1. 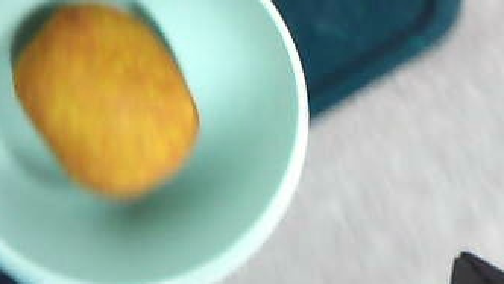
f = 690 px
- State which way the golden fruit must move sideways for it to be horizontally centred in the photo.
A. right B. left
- A. right
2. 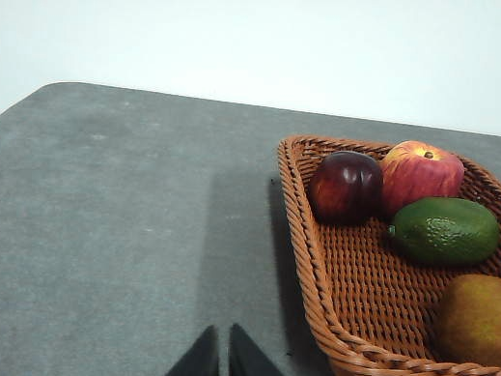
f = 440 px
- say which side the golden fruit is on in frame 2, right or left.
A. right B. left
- A. right
